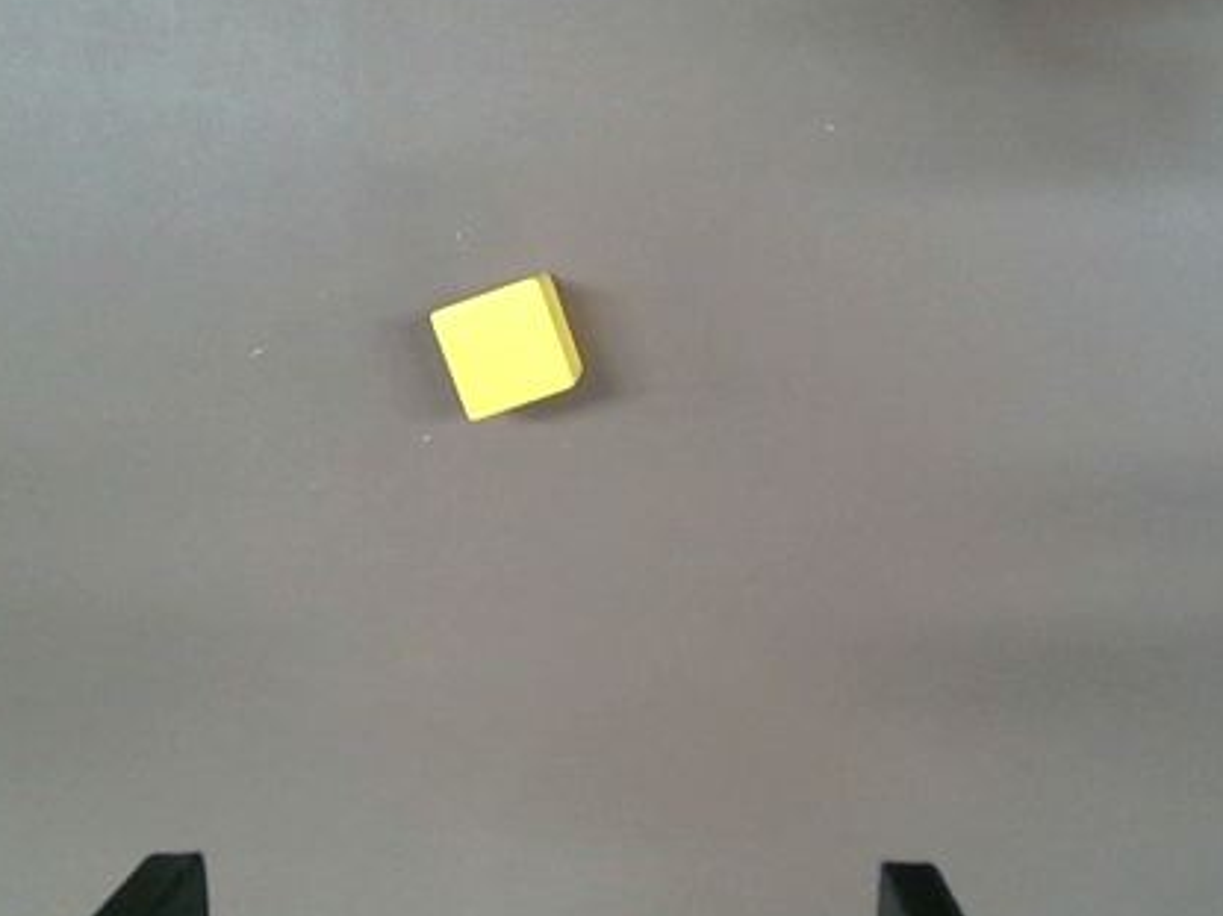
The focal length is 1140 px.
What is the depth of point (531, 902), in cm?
59.3
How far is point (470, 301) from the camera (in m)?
0.47
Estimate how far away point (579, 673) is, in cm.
56.1
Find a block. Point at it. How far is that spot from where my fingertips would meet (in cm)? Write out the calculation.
Where the fingertips would meet: pixel (554, 890), depth ≈ 16.4 cm
Block: pixel (508, 349), depth ≈ 47.7 cm
Forward = object depth − fingertip depth = 47.7 − 16.4 = 31.3 cm
Right of the fingertips ≈ -4.0 cm
Down from the fingertips ≈ -11.3 cm
Distance = √(forward² + right² + down²) = √(31.3² + (-4.0)² + (-11.3)²) = 33.5 cm
